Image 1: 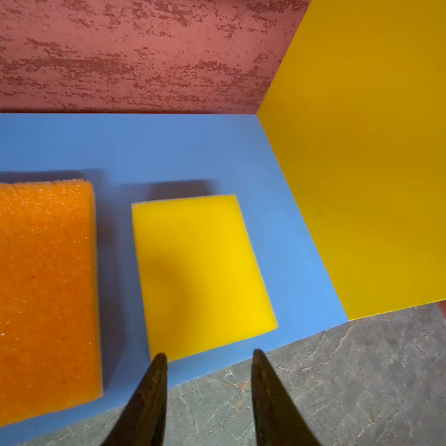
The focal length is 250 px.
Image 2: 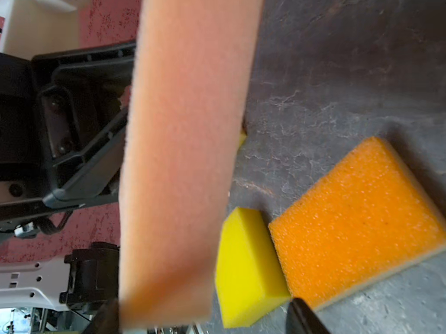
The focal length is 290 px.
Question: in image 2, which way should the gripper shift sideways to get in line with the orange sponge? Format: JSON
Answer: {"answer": "right"}

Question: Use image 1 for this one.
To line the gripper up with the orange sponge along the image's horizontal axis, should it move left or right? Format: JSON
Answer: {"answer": "left"}

